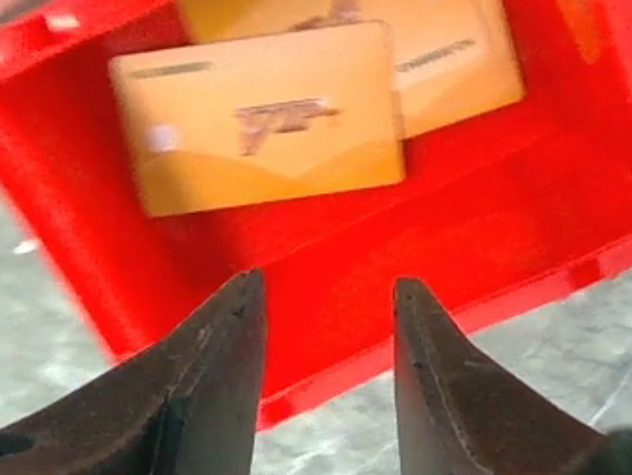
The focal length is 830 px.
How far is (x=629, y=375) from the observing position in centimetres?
31.9

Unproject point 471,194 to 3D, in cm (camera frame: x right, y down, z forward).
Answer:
(5.1, -1.4, 26.6)

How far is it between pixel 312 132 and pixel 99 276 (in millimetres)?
80

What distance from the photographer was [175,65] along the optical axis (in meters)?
0.26

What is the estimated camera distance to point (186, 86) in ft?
0.85

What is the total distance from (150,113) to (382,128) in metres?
0.07

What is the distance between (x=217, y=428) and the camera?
0.10 meters

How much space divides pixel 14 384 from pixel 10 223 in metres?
0.07

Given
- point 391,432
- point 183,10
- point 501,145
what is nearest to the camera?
point 183,10

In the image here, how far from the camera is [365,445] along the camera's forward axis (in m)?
0.33

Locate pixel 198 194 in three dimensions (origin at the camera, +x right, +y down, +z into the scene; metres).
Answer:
(-0.039, -0.014, 0.276)

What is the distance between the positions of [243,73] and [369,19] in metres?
0.04

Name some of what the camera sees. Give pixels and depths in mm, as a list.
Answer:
- red bin [621, 118]: 209 mm

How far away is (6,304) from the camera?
0.982ft

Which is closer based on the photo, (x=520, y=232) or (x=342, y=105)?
(x=520, y=232)

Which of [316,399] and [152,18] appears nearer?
[316,399]

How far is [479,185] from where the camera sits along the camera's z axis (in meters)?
0.27

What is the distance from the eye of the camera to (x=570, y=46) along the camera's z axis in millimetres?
228
